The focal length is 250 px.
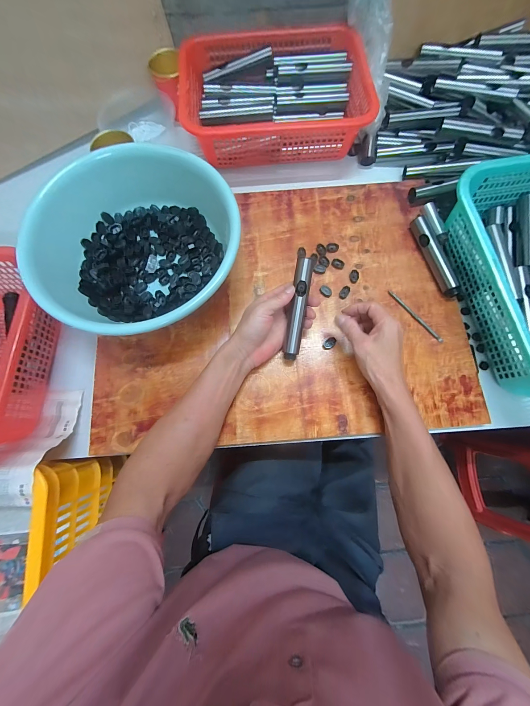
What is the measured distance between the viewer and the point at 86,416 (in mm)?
403

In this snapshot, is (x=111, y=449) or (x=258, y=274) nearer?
(x=111, y=449)

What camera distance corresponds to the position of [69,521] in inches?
14.28

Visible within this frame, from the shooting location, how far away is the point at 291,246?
455mm

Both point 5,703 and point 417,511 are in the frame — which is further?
point 417,511

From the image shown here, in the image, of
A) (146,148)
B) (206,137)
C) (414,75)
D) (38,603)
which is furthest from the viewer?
(414,75)

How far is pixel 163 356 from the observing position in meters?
0.408

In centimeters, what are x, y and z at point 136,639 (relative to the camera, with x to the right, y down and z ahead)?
(-10.0, 22.3, 19.5)

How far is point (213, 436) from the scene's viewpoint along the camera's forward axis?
351mm

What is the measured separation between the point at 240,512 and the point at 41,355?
427 mm

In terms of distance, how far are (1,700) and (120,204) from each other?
0.559 meters

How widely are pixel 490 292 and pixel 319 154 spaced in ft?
1.275

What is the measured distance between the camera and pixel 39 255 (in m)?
0.360

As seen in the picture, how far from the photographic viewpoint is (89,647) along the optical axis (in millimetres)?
180

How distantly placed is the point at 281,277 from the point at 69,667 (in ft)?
1.537

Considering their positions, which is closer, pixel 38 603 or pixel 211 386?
pixel 38 603

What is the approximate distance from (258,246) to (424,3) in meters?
0.552

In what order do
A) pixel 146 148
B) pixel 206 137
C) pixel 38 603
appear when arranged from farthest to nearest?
pixel 206 137
pixel 146 148
pixel 38 603

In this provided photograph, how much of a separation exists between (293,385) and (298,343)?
6.8 cm

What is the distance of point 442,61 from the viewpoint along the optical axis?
454 millimetres

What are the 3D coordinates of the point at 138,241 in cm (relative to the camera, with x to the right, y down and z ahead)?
(-22.2, -19.7, 44.0)

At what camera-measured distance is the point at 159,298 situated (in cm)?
41.5

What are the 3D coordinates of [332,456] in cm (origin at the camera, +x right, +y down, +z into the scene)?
(17.5, 26.9, 65.2)
